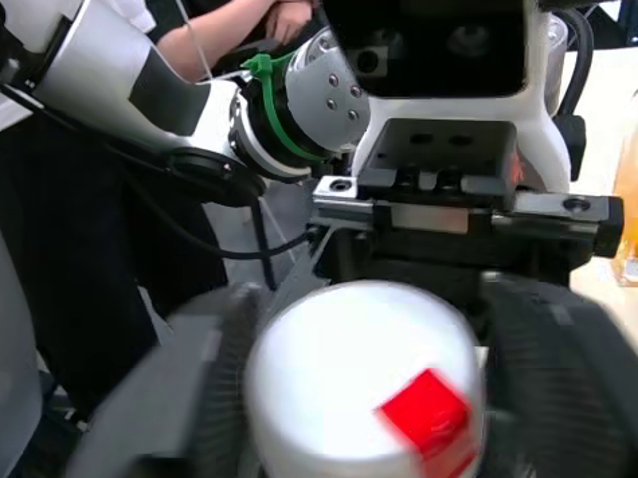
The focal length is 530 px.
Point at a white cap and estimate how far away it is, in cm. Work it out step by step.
Pixel: (367, 400)
Endpoints: (249, 410), (482, 410)
Span in the image = 482 − 249 = 233 px
Actual span ≈ 3.6 cm
Distance from the camera = focal length × actual span / span in the image = 530 × 3.6 / 233 = 8.2 cm
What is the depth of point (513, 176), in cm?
12.6
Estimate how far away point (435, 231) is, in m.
0.133
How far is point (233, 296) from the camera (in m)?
0.084
